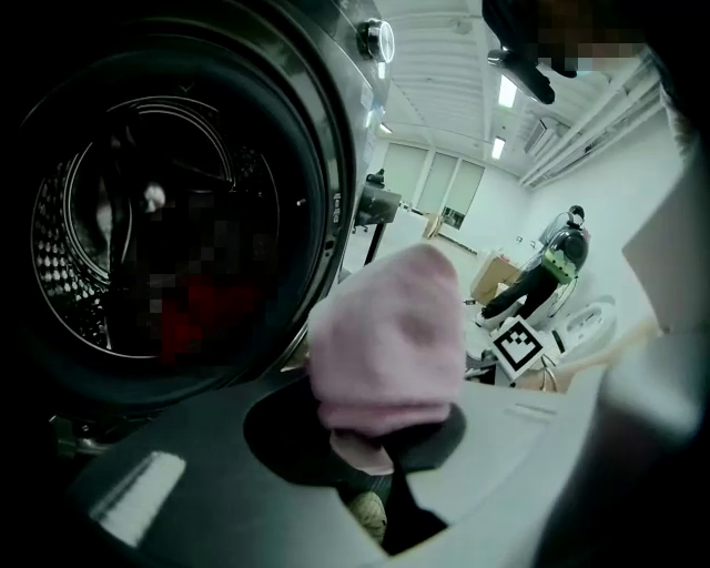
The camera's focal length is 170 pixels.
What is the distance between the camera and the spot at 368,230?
320.1 cm
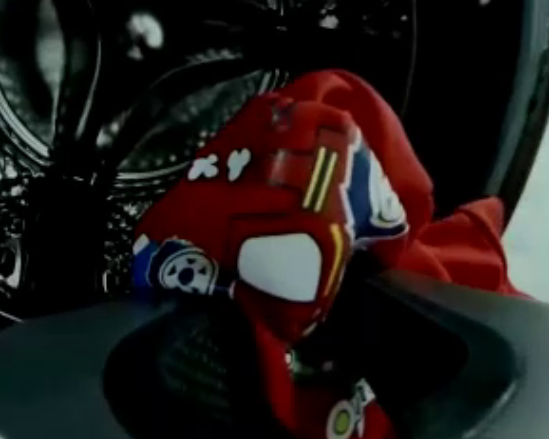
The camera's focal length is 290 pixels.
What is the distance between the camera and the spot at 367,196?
7.8 cm
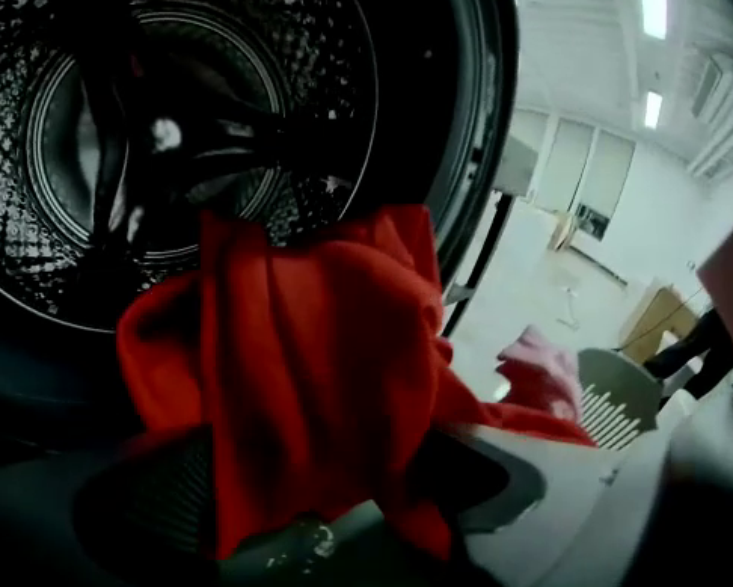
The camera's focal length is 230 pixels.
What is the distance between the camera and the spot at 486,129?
17.3 cm
